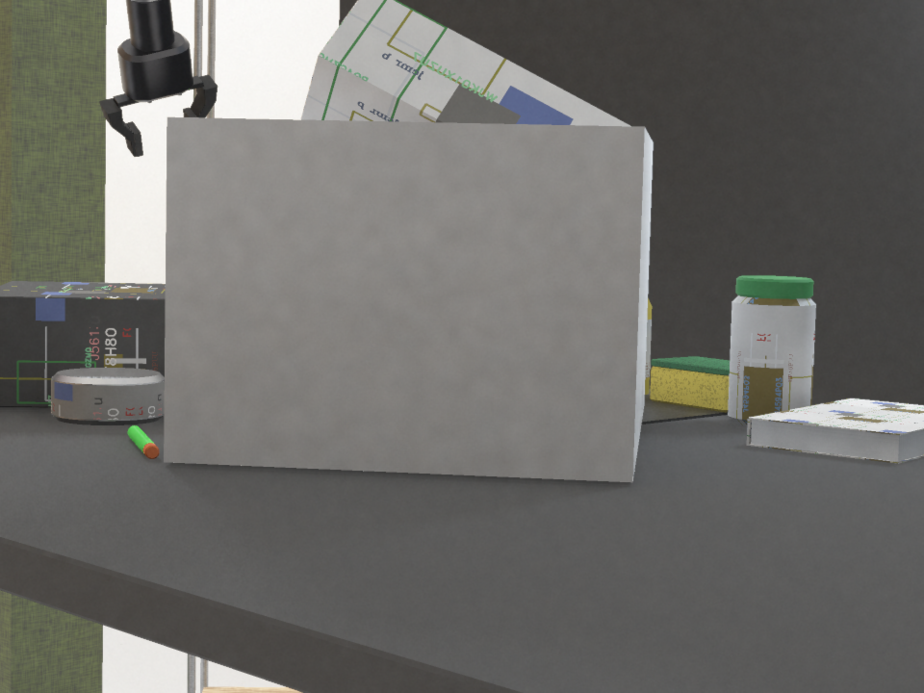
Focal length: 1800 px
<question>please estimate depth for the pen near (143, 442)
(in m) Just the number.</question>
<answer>1.20</answer>
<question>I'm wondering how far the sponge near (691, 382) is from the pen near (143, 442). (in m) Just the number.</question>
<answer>0.51</answer>
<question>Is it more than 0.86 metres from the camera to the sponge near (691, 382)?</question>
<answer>yes</answer>
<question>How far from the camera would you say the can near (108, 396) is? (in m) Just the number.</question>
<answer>1.33</answer>
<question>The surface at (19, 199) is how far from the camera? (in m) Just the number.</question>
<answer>2.67</answer>
